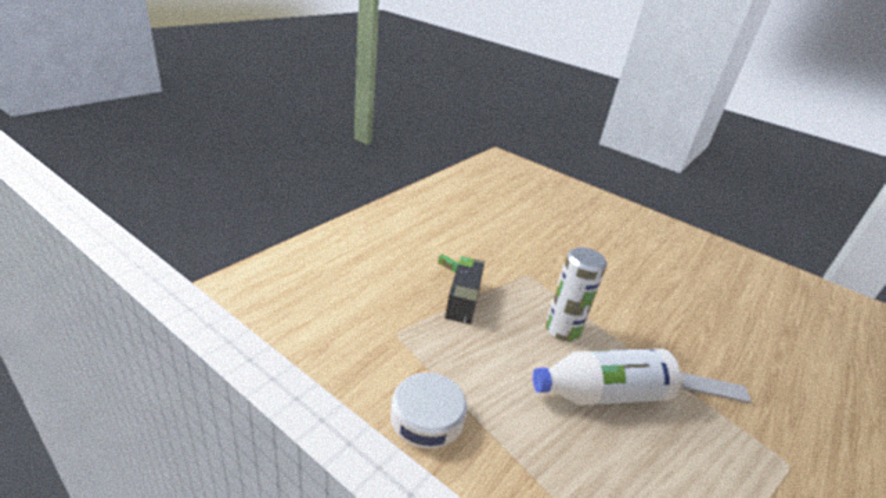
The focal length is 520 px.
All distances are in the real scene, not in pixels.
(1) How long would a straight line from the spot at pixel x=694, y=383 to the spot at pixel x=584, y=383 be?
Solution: 191 mm
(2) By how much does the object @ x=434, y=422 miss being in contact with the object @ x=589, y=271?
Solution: 192 mm
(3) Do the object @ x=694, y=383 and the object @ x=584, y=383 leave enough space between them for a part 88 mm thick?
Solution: no
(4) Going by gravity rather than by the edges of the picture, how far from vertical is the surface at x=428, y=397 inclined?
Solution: 90 deg
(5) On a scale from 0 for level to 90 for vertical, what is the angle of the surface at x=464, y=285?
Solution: 0 deg
